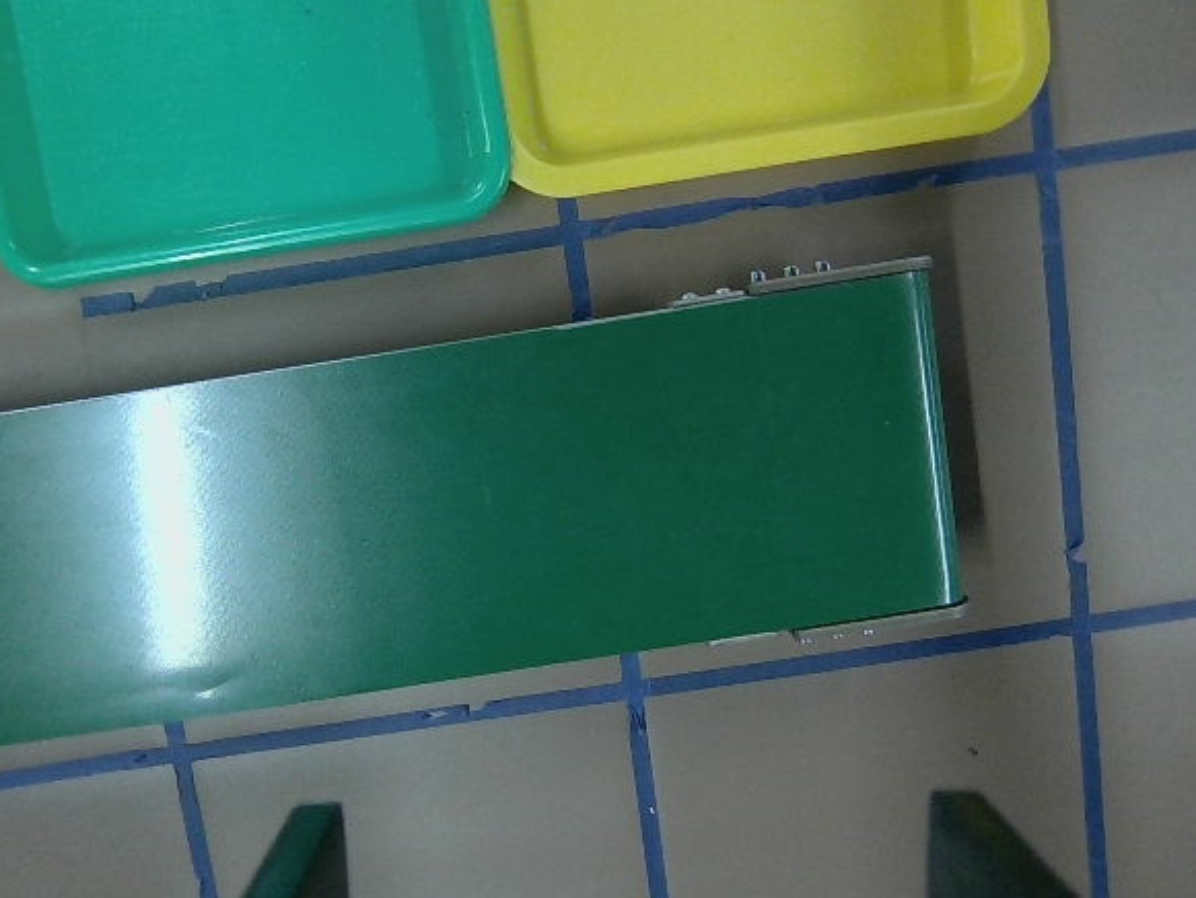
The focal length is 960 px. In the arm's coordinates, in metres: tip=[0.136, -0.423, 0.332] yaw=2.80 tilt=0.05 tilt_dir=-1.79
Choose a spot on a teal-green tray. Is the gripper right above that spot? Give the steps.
Teal-green tray: pixel (159, 122)
Spot straight below the gripper: (593, 567)
Gap right in the image ≈ -0.206 m
Gap up in the image ≈ 0.214 m
Image right, in the arm's axes = (cos(yaw), sin(yaw)) = (cos(2.80), sin(2.80)) = (-0.942, 0.335)
Image up, in the arm's axes = (-sin(yaw), cos(yaw)) = (-0.335, -0.942)
Move = gap right * image right + gap up * image up = -0.206 * (-0.942, 0.335) + 0.214 * (-0.335, -0.942) = (0.122, -0.271) m
Goal = tip + move = (0.136, -0.423) + (0.122, -0.271) = (0.258, -0.694) m
Length of the move = sqrt(0.122^2 + (-0.271)^2) = 0.297 m
Lined up (within 0.02 m)? 0.297 >= 0.02, so no
